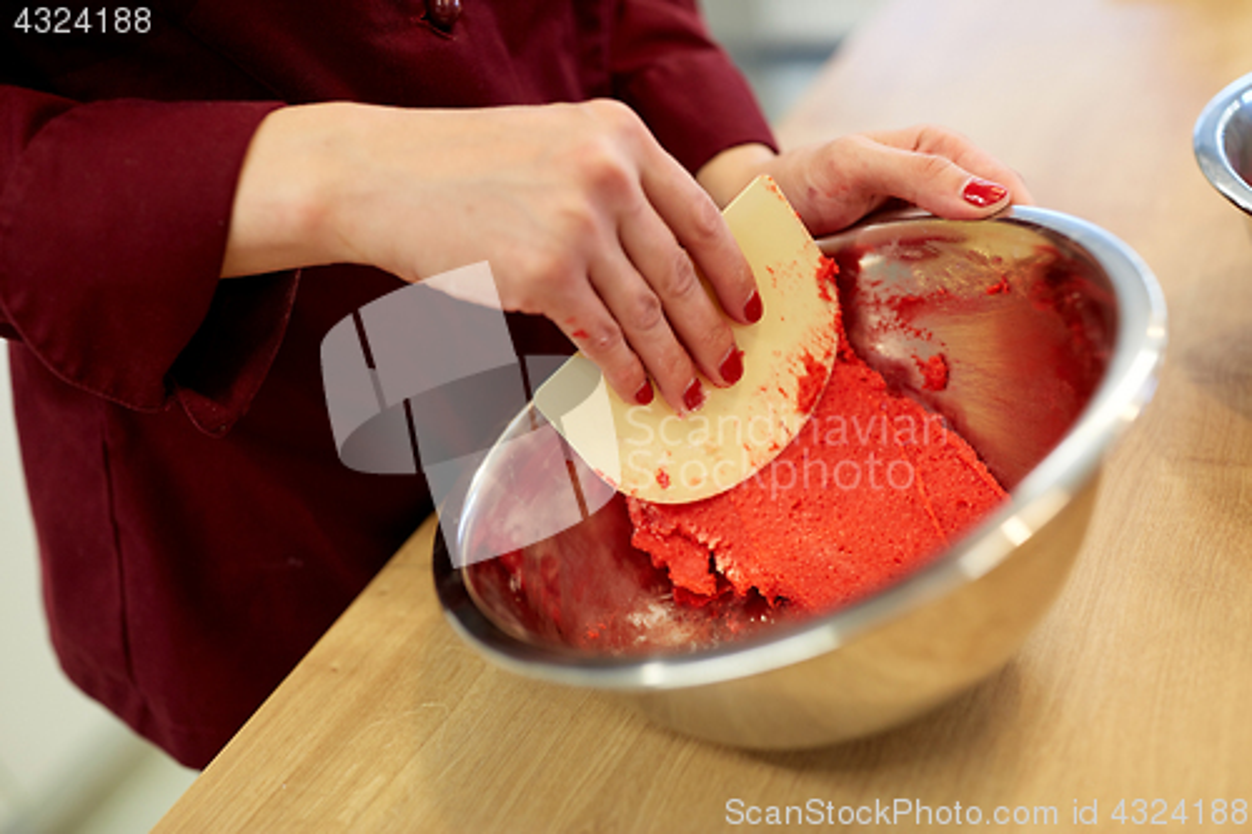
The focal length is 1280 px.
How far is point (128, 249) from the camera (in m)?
0.381
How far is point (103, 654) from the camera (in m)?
0.563
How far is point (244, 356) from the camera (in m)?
0.420
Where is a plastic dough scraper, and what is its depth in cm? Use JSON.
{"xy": [724, 411], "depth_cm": 46.1}
